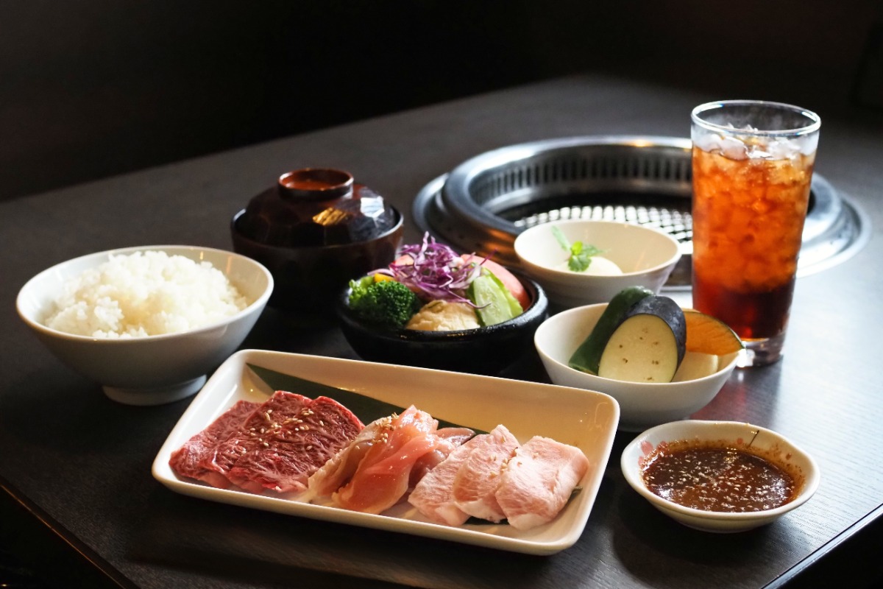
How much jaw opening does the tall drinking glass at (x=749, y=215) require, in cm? 6.0 cm
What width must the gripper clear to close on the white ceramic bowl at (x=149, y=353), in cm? 11.2 cm
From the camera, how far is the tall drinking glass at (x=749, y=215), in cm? 70.7 cm
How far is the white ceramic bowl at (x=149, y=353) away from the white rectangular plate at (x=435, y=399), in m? 0.147 m
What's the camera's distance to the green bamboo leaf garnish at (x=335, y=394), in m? 0.699 m
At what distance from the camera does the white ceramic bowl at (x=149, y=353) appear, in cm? 67.3 cm
